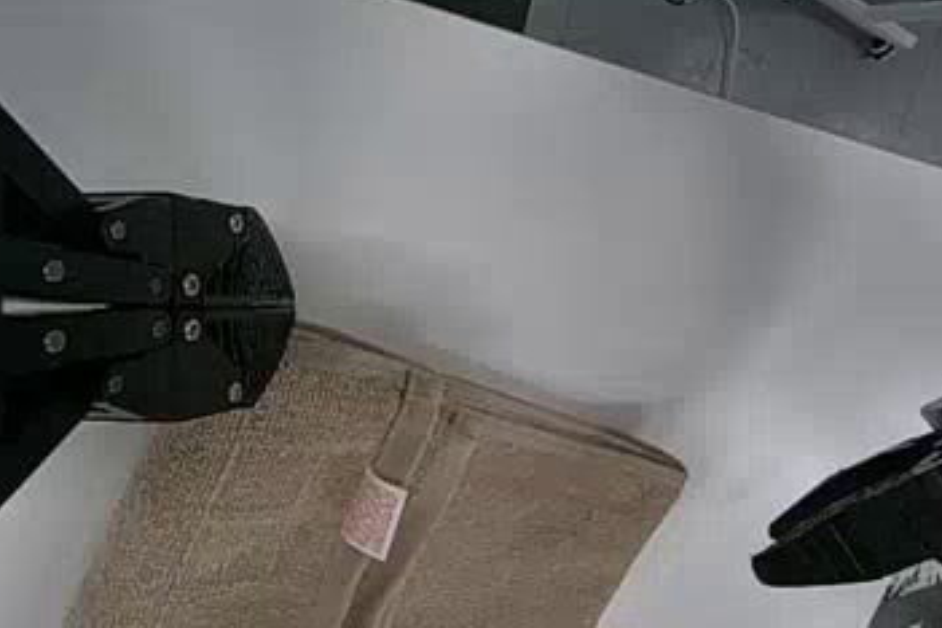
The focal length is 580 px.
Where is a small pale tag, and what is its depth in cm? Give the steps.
Pixel: (374, 511)
Opposite edges: (353, 504), (396, 526)
Apparent size = √((396 - 353)² + (526 - 504)²) = 48 px
Physical size ≈ 2.2 cm
Depth = focal length × physical size / apparent size = 580 × 2.2 / 48 = 26.6 cm
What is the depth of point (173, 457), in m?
0.221
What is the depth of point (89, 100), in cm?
18.1
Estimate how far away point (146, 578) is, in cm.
23.1
